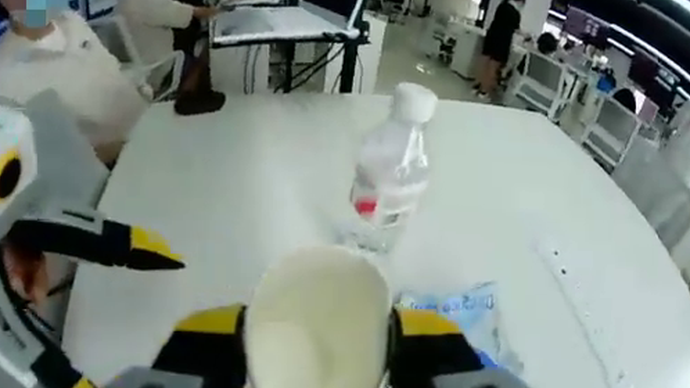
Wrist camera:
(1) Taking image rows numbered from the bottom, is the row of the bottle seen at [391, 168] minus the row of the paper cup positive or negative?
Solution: Positive.
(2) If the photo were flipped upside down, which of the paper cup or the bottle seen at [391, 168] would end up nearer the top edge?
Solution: The paper cup.
